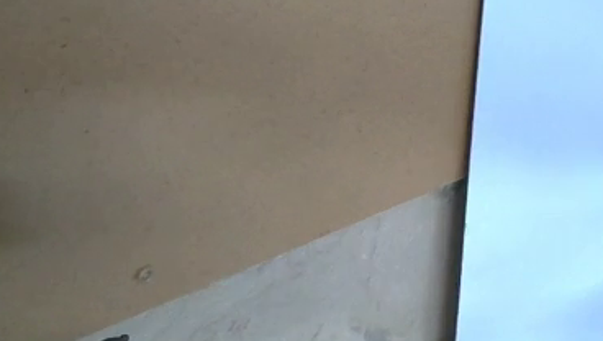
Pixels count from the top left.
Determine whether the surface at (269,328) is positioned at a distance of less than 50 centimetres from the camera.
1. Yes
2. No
1
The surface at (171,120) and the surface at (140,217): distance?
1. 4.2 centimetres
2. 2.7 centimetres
2
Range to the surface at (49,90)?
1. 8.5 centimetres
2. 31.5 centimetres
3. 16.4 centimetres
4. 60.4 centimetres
3
